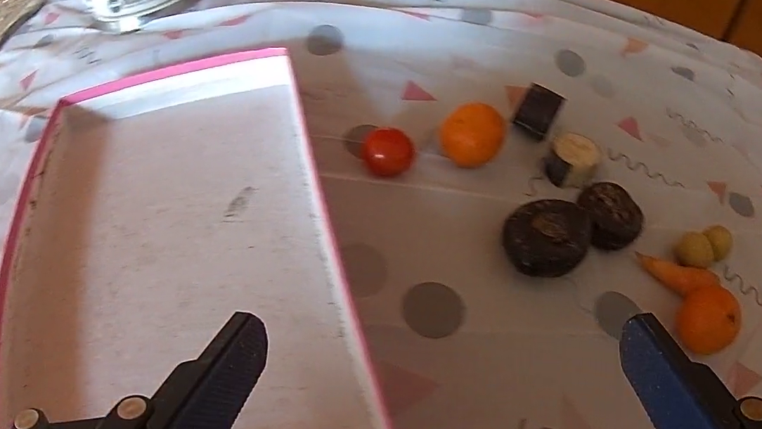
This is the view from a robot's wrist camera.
- To bring the shallow pink-rimmed box at (x=171, y=208) to the dark round fruit at (x=546, y=237), should the robot move it toward the left or the right side of the image?
= right
- Which horizontal direction in the frame leads the orange at (x=472, y=135) to the shallow pink-rimmed box at (x=171, y=208)?
= left
- Is the width of the orange at (x=472, y=135) too great for fingers that open to 1 centimeter?
= yes
- Is the dark round fruit at (x=546, y=237) skinnier than 2 centimeters?
= no
